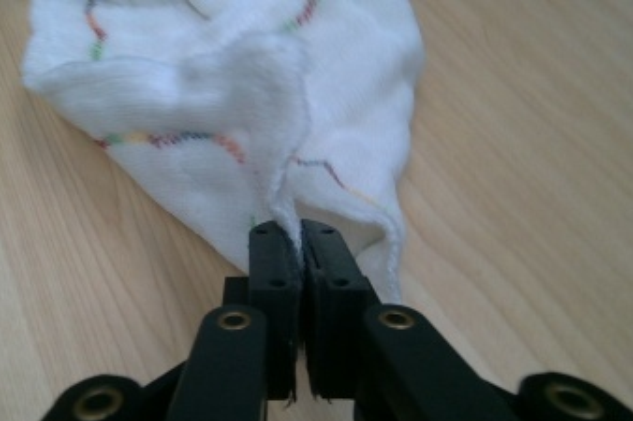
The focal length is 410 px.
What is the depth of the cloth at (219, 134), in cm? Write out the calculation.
Actual size ≈ 13.8 cm
Edge pixels: (70, 120), (406, 152)
Size in pixels = √((406 - 70)² + (152 - 120)²) = 338 px
Depth = focal length · actual size / size in pixels = 410 · 13.8 / 338 = 16.7 cm
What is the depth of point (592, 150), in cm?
20.3
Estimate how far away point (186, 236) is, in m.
0.16
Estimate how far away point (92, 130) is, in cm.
16.1
